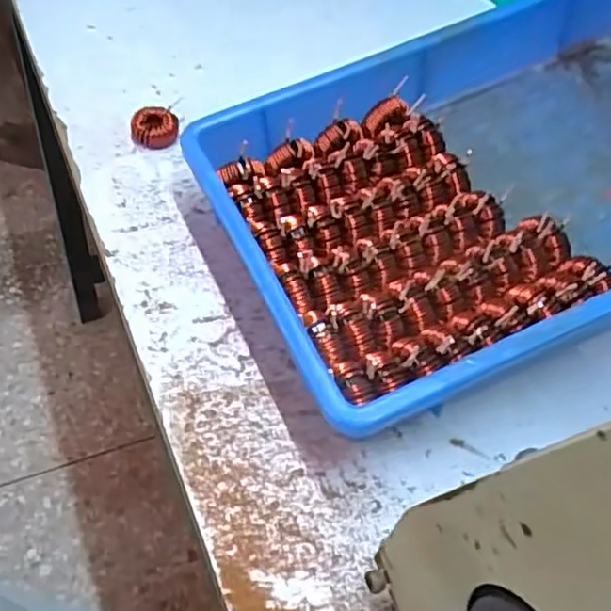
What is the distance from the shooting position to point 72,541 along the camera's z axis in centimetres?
100.9

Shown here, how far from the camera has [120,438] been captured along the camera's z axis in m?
1.15

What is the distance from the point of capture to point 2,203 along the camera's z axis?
143.3cm

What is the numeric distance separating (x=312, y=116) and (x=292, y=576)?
0.979 feet

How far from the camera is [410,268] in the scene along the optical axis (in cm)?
41.1

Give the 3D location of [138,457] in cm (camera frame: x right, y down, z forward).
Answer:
(-29.9, 27.2, 113.1)

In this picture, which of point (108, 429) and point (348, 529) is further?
point (108, 429)

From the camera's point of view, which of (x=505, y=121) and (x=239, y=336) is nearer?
(x=239, y=336)

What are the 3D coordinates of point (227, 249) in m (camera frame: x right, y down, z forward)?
(-0.055, -0.039, 0.450)

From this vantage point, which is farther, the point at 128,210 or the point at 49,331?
the point at 49,331

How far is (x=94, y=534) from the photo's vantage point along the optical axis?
1022 millimetres

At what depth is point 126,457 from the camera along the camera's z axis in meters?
1.13

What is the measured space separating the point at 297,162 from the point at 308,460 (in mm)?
205

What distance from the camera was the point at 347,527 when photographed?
34.2 centimetres

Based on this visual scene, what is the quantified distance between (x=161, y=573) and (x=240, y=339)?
2.436 ft

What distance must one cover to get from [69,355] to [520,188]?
1001 mm

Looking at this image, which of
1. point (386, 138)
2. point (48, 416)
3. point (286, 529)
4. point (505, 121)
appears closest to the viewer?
point (286, 529)

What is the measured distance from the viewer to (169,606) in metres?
0.97

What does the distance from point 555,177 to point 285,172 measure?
0.611 ft

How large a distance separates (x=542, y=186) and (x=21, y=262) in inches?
48.13

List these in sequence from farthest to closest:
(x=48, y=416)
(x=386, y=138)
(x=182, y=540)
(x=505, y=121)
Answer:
(x=48, y=416), (x=182, y=540), (x=505, y=121), (x=386, y=138)

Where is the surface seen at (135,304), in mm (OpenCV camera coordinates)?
(-111, 0, 411)

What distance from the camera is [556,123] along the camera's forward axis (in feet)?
1.65
